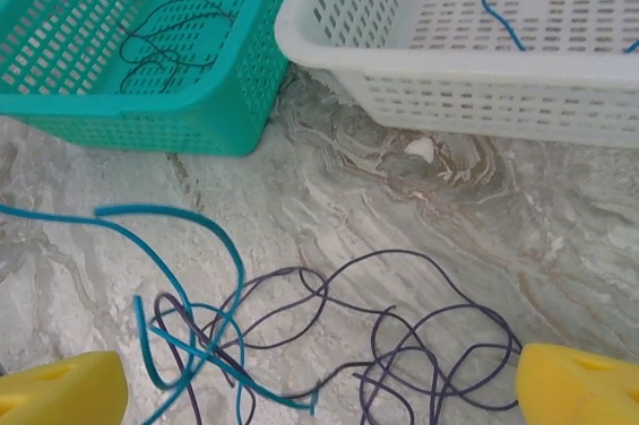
What is the lateral distance, with direction, from the gripper tips to the white basket at (383,11)? Roughly is fine. Answer in a sentence. Answer: The left/right displacement of the white basket at (383,11) relative to the tool tip is 5 centimeters right.
Quick check: fingertips to the white basket at (383,11), along the approach axis, how far? Roughly is fine. Answer in a sentence. Answer: The approach depth from the fingertips to the white basket at (383,11) is about 30 centimeters.
how far in front of the tool tip is the teal basket at (44,62), along the approach
Roughly is fine. Answer in a sentence. Answer: Looking down the gripper's axis, the fingertips are behind the teal basket at (44,62) by 34 centimeters.
If I wanted my jaws lined up with the teal basket at (44,62), how far would I slide sideways? Roughly is fine. Answer in a sentence. Answer: With respect to the gripper tips, the lateral displacement of the teal basket at (44,62) is 24 centimeters left.
How far do you have to raise or lower the gripper, in its own frame, to point straight at the white basket at (383,11)? Roughly is fine. Answer in a sentence. Answer: Seen from the wrist camera, the white basket at (383,11) sits off the gripper axis vertically, at 6 centimeters up.
